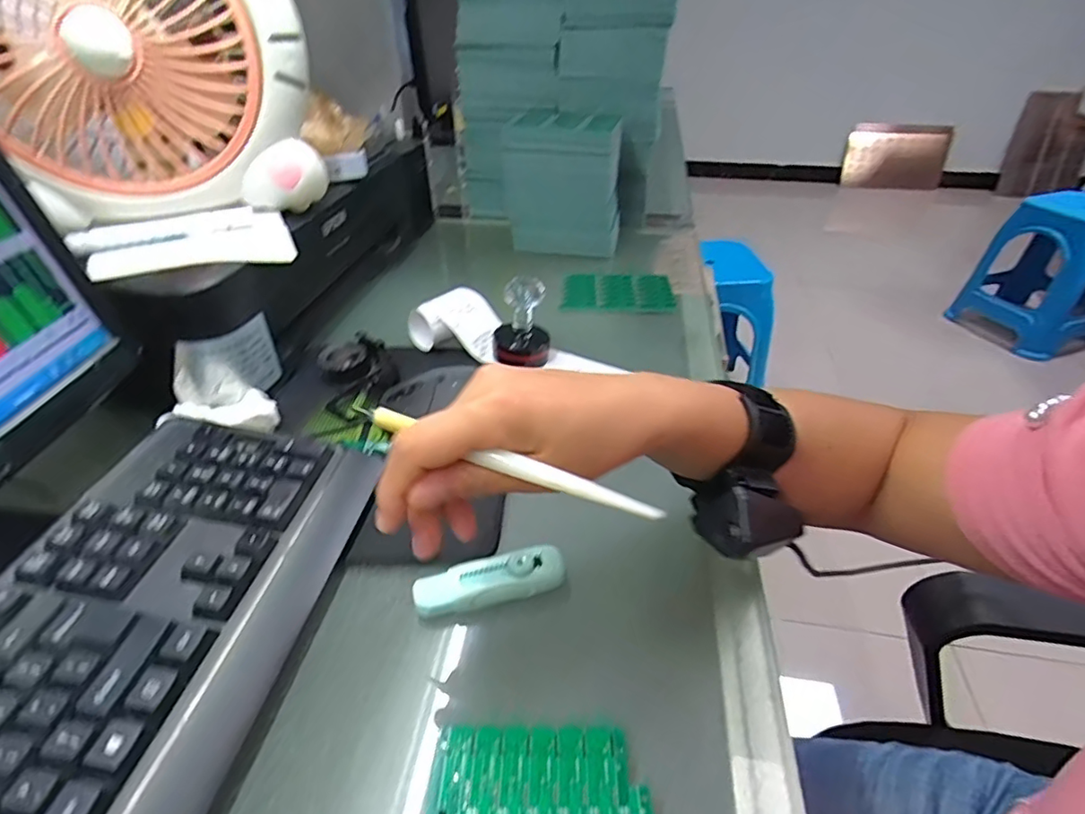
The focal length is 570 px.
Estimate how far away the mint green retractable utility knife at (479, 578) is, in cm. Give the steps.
Edge pixels: (412, 601), (564, 563)
Physical span parallel to the image plane: about 9.1 cm
Span in the image = sqrt((564 - 412)^2 + (601 - 563)^2) = 157 px
Distance from the camera = focal length * physical span / span in the image = 570 * 9.1 / 157 = 33.0 cm
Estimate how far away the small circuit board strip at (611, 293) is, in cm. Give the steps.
Edge pixels: (562, 294), (675, 295)
Physical span parallel to the image plane: about 13.0 cm
Span in the image = sqrt((675 - 562)^2 + (295 - 294)^2) = 113 px
Distance from the camera = focal length * physical span / span in the image = 570 * 13.0 / 113 = 65.6 cm
